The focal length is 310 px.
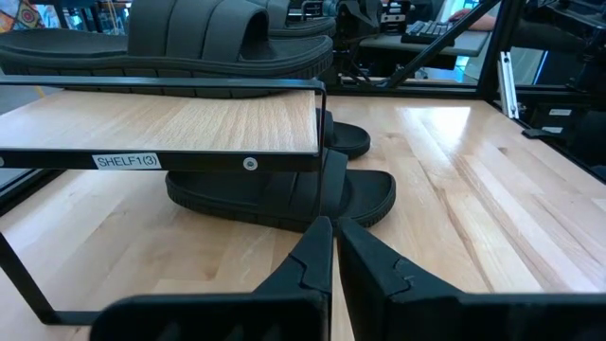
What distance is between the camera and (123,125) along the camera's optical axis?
0.179 m

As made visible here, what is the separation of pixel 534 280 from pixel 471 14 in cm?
58.2

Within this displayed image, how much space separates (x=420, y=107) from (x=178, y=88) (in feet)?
1.857

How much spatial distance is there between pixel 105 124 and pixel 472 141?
0.530 meters

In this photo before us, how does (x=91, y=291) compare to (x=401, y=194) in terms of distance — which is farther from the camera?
(x=401, y=194)

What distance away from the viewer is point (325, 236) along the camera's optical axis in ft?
0.287

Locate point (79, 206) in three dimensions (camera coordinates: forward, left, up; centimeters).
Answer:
(35.7, 26.7, -3.8)

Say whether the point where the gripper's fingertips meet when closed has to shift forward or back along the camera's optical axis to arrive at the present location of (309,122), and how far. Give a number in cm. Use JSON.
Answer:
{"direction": "forward", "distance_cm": 7.4}

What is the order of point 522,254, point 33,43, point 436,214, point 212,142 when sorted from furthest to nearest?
point 436,214, point 522,254, point 33,43, point 212,142

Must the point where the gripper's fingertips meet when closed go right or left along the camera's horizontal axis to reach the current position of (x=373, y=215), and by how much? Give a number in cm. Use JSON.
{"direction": "right", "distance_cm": 6.2}

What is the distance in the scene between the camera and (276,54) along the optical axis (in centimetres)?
24.7

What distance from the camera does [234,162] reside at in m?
0.154

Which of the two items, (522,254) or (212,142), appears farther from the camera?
(522,254)

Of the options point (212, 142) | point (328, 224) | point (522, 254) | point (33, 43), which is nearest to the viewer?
point (328, 224)

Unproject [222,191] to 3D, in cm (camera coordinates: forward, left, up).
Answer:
(34.1, 9.3, -2.0)

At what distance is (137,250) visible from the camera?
299 mm

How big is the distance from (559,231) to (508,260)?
9.0 cm

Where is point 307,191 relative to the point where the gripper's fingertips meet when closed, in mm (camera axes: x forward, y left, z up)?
(216, 8, 0)

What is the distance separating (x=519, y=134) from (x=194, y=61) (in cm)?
56.9

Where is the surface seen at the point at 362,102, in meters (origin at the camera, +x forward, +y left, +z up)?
(0.684, -0.126, 0.159)

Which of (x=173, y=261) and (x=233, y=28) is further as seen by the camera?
(x=173, y=261)

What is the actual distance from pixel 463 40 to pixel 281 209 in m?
0.868

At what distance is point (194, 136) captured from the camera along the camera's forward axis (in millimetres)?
167

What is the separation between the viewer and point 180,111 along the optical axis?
0.658 feet

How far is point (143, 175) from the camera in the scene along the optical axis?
41.4 cm

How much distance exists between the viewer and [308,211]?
311 mm

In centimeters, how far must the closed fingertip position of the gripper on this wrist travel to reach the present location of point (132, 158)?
11.1
